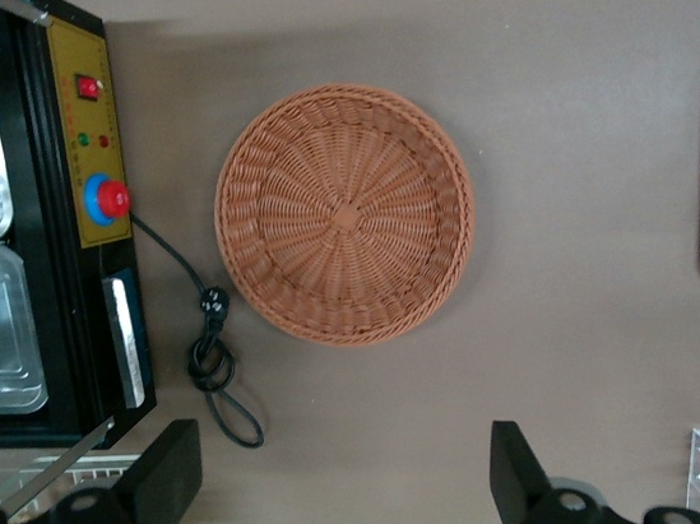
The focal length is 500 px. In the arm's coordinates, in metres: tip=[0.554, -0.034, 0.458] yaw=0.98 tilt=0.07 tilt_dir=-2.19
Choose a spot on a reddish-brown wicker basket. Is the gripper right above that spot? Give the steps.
Reddish-brown wicker basket: at (346, 213)
Going straight down, the gripper lands at: (398, 253)
Error right in the picture ≈ -0.061 m
Error up in the picture ≈ 0.049 m
Picture right, in the arm's axes = (cos(yaw), sin(yaw)) = (cos(0.98), sin(0.98)) = (0.557, 0.830)
Picture up, in the arm's axes = (-sin(yaw), cos(yaw)) = (-0.830, 0.557)
Move = error right × picture right + error up × picture up = -0.061 × (0.557, 0.830) + 0.049 × (-0.830, 0.557) = (-0.075, -0.023) m
Target = tip + move = (0.554, -0.034) + (-0.075, -0.023) = (0.479, -0.057) m
Length of the move = √((-0.075)² + (-0.023)²) = 0.078 m
Lined up (within 0.02 m)? 0.078 ≥ 0.02, so no
